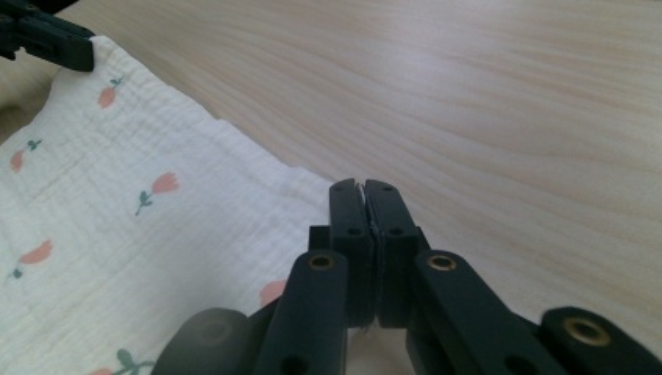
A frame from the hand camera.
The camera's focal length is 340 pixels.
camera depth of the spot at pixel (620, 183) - 12.8 centimeters
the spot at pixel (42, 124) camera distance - 24.2 centimeters
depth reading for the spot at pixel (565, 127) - 14.9 centimeters
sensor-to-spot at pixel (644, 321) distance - 10.2 centimeters
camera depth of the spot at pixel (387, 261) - 7.5 centimeters
